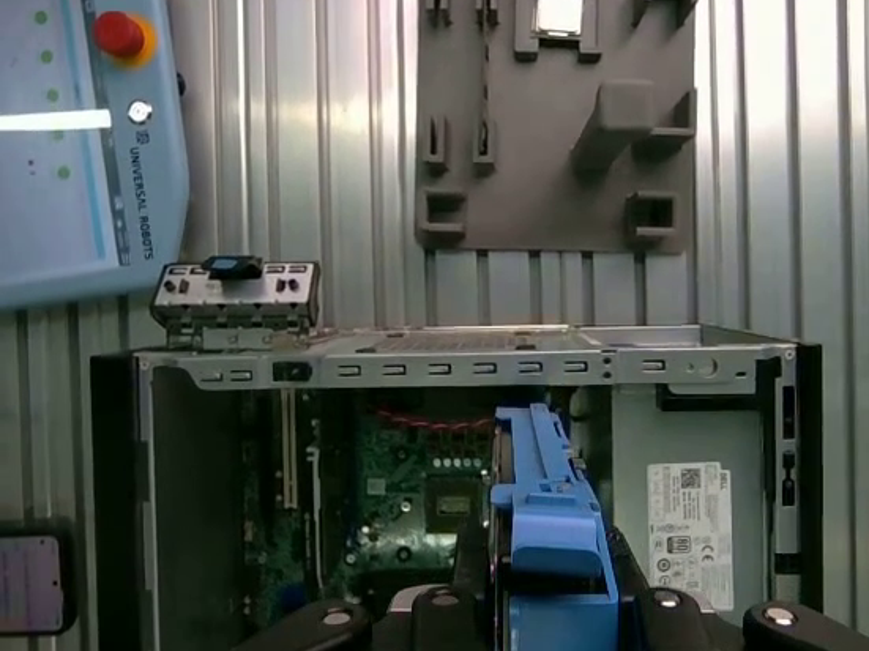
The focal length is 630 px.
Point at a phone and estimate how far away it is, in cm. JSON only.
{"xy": [37, 560], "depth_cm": 46.5}
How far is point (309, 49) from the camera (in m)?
0.47
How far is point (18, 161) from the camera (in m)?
0.45
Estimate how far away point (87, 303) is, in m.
0.47
